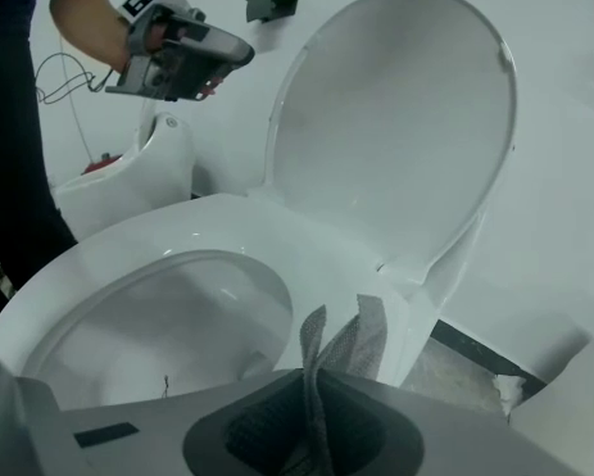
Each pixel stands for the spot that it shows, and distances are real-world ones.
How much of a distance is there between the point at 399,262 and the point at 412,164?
12.7cm

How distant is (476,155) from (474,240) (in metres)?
0.097

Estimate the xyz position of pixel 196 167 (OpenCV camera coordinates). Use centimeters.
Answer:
(-63.4, -46.4, 117.5)

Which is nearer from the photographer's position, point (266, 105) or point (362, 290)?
point (362, 290)

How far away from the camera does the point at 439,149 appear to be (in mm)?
198

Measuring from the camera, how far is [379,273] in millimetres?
176

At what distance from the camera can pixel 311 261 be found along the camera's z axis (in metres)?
0.213

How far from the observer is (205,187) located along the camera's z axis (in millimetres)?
1187

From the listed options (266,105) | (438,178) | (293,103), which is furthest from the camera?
(266,105)

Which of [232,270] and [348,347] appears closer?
[348,347]

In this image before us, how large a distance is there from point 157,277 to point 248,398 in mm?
267

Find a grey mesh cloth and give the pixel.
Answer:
(338, 352)

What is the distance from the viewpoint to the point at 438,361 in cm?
50.8

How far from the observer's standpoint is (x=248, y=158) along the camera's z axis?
3.029 feet

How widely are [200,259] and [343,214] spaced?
0.755 feet

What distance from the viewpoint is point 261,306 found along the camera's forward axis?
0.352 metres

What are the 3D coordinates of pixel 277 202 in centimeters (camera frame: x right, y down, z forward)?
(-3.4, -6.4, 34.7)

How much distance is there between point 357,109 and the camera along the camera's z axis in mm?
264
